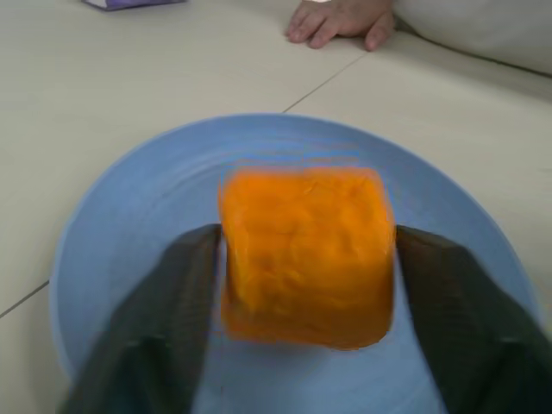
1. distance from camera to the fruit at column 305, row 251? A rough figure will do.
9 centimeters or so.
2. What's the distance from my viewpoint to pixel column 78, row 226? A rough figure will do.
Close to 14 centimeters.
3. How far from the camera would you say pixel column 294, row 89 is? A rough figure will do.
Depth: 32 centimeters.
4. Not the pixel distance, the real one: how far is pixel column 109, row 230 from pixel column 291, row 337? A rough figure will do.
10 centimeters
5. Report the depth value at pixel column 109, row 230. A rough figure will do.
About 16 centimeters from the camera.
